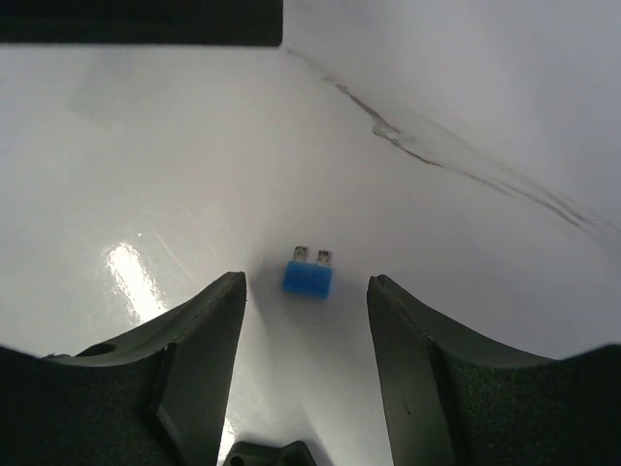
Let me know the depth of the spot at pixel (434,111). 15.7 cm
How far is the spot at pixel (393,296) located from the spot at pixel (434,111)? 8.6 cm
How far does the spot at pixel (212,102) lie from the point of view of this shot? 16.2 cm
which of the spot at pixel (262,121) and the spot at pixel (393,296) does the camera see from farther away the spot at pixel (262,121)
